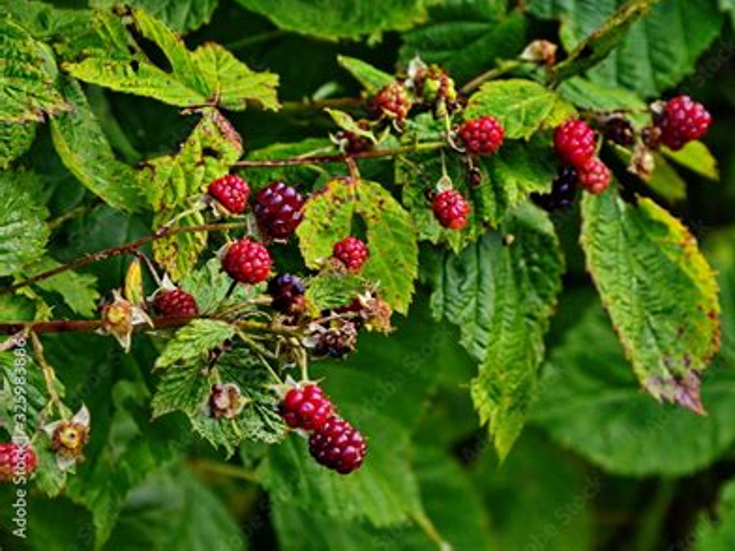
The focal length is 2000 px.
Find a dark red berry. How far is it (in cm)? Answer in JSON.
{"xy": [338, 446], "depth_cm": 52.1}
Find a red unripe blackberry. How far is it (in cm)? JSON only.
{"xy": [278, 210], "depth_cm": 54.2}
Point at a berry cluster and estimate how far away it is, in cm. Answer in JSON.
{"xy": [323, 428], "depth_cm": 52.0}
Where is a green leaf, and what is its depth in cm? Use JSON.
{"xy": [503, 313], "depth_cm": 62.7}
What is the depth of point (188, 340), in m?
0.51
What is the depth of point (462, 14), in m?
0.68
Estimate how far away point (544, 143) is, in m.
0.61
